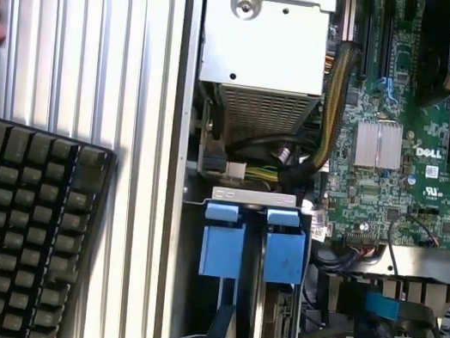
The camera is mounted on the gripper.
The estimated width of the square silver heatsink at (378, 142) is 4.6 cm.
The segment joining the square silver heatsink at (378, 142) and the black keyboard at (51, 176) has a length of 29.4 cm.
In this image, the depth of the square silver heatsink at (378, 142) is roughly 31.8 cm.
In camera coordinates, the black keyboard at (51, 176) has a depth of 28.9 cm.
